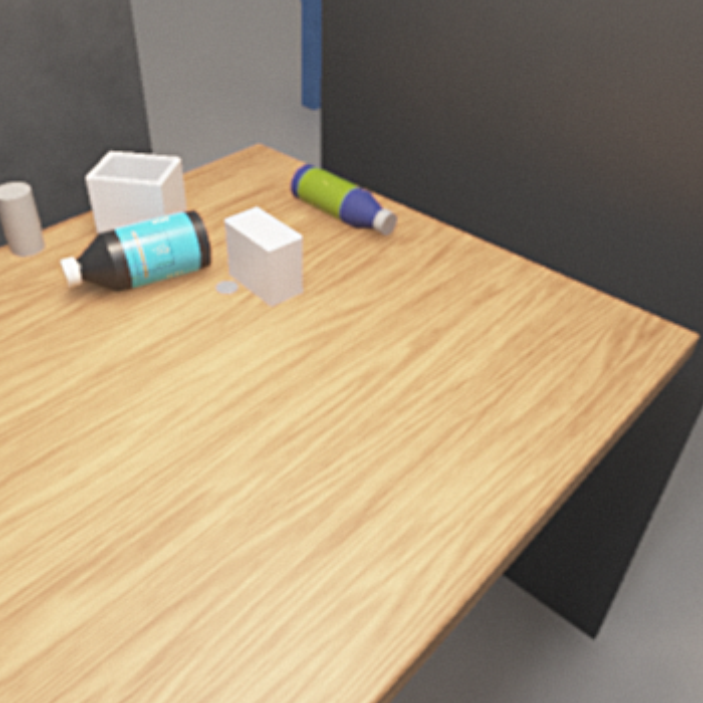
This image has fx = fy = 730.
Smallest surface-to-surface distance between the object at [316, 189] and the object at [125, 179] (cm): 14.1 cm
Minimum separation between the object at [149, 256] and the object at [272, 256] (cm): 1.8 cm
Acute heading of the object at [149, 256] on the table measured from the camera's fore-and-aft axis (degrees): 58°
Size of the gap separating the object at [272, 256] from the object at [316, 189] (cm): 12.5 cm
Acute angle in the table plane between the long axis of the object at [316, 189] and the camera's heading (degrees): 47°
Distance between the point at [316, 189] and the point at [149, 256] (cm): 25.7 cm
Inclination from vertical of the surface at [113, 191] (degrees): 1°
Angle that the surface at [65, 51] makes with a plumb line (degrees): 0°
